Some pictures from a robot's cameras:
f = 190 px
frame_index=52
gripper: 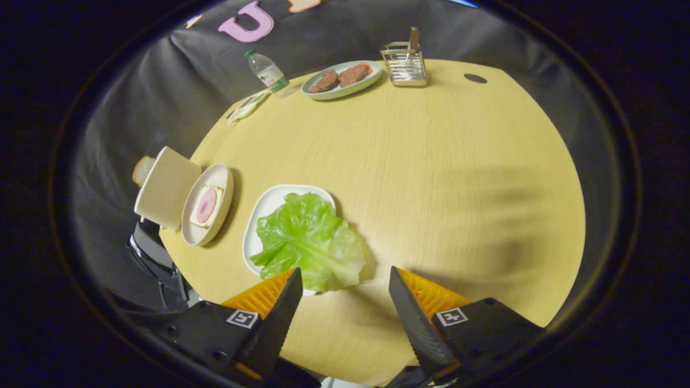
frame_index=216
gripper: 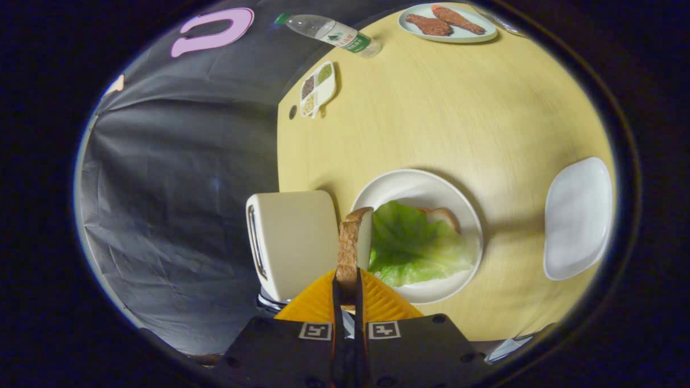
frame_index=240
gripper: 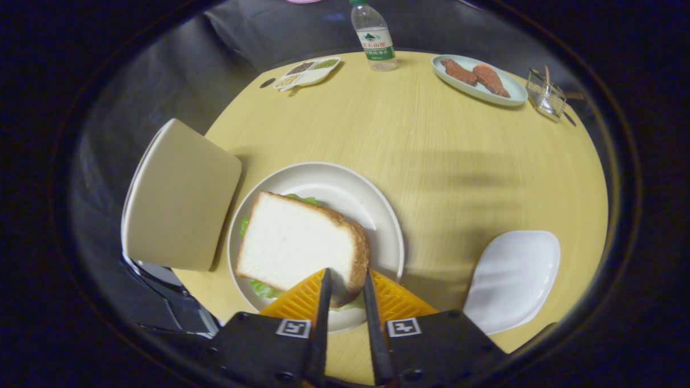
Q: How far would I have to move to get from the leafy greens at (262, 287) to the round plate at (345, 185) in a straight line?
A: 16.3 centimeters
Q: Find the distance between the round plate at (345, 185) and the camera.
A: 20.4 centimeters
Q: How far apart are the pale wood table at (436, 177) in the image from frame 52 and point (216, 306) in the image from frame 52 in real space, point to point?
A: 24.7 centimeters
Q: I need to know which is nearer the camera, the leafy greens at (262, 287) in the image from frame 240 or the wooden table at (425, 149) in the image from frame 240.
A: The leafy greens
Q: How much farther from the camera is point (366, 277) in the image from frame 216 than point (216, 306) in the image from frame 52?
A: 5.6 centimeters
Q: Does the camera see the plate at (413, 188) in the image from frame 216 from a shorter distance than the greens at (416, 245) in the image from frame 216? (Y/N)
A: N
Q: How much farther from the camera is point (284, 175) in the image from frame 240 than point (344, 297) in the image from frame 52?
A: 5.2 centimeters
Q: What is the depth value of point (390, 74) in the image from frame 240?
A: 30.0 centimeters
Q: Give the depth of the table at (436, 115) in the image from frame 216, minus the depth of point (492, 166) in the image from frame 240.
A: 3.9 centimeters
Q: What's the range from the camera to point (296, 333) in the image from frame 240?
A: 5.4 centimeters
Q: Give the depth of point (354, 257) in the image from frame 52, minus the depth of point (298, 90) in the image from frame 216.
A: -36.6 centimeters
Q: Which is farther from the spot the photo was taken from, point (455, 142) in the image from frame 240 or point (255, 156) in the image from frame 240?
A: Point (255, 156) in the image from frame 240
